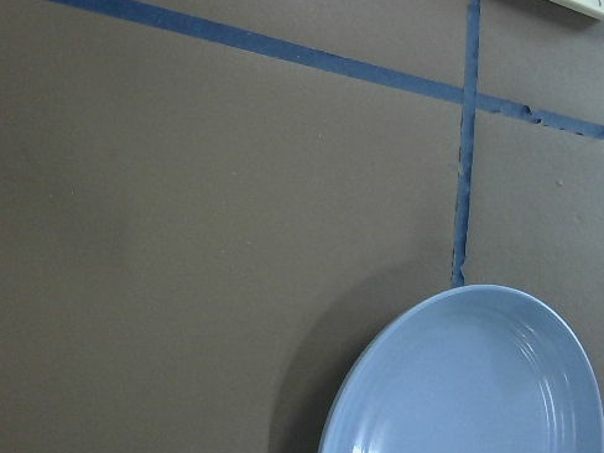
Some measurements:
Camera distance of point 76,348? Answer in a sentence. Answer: The distance between the lens and point 76,348 is 252 mm.
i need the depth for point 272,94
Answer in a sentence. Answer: From where the picture was taken, point 272,94 is about 293 mm away.
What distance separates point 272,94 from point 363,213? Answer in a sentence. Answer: Point 272,94 and point 363,213 sit about 79 mm from each other.
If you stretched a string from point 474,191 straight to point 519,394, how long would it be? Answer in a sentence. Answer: Going straight from point 474,191 to point 519,394 covers 128 mm.
